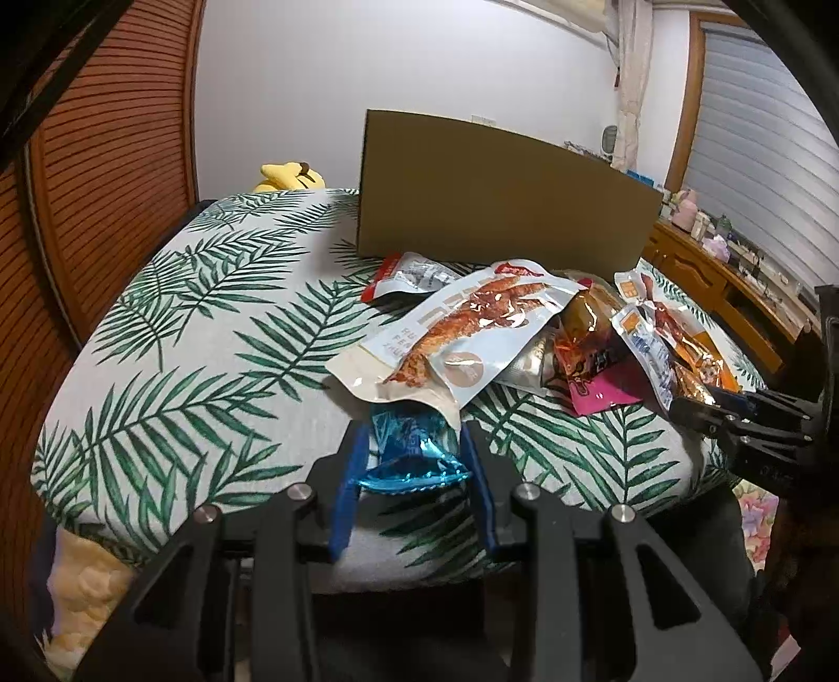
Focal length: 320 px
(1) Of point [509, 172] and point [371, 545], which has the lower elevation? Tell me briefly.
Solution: It's point [371, 545].
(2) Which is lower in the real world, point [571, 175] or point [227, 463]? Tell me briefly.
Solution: Point [227, 463] is lower.
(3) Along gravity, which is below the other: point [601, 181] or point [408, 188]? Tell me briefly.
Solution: It's point [408, 188].
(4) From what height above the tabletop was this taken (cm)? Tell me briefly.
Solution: It's 11.6 cm up.
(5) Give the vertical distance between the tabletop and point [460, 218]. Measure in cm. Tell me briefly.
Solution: It's 4.3 cm up.
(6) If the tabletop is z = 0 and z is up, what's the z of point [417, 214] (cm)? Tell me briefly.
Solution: Its height is 4.1 cm.
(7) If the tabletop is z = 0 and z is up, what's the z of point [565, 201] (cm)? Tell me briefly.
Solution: Its height is 7.6 cm.
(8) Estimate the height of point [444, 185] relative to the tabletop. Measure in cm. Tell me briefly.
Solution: Its height is 6.9 cm.
